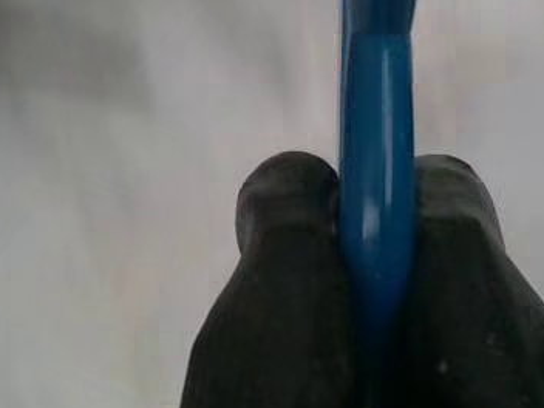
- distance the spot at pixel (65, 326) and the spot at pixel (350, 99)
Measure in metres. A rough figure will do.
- 0.79 m
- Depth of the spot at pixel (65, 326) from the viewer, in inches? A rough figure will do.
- 32 in
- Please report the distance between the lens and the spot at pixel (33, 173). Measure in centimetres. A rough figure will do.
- 86 cm
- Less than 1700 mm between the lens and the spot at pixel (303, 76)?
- yes
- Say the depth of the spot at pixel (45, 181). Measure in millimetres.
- 850 mm
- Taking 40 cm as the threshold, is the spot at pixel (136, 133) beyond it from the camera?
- yes
